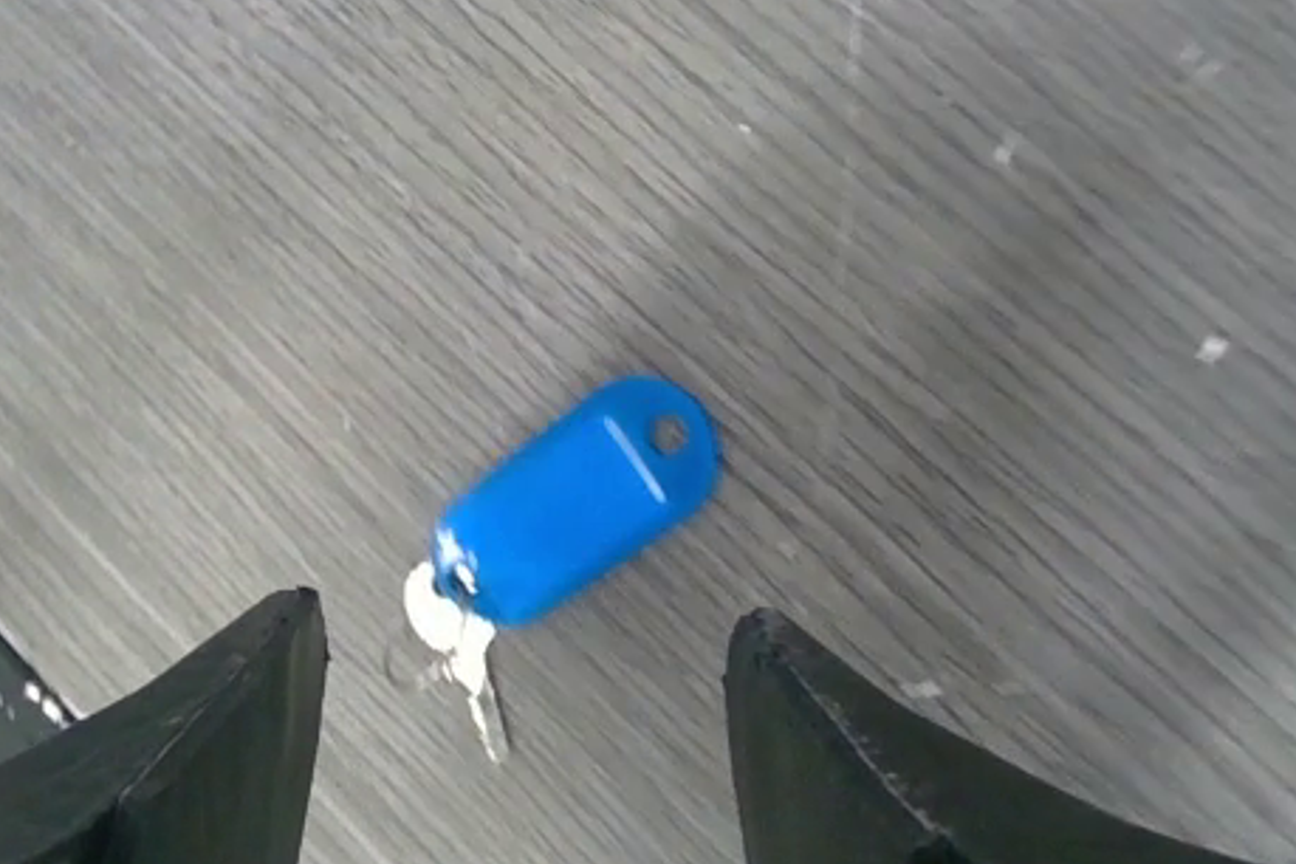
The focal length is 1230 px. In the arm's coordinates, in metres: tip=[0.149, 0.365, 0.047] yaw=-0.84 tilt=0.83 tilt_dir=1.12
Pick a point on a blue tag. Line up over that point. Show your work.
Blue tag: pixel (614, 472)
Spot straight below the gripper: (595, 591)
Error right in the image ≈ 0.004 m
Error up in the image ≈ 0.018 m
Image right, in the arm's axes = (cos(yaw), sin(yaw)) = (cos(-0.84), sin(-0.84)) = (0.667, -0.745)
Image up, in the arm's axes = (-sin(yaw), cos(yaw)) = (0.745, 0.667)
Move = error right × image right + error up × image up = 0.004 × (0.667, -0.745) + 0.018 × (0.745, 0.667) = (0.016, 0.009) m
Goal = tip + move = (0.149, 0.365) + (0.016, 0.009) = (0.165, 0.374) m
Length of the move = √(0.016² + 0.009²) = 0.018 m
Lined up already (within 0.02 m)? 0.018 < 0.02, so yes
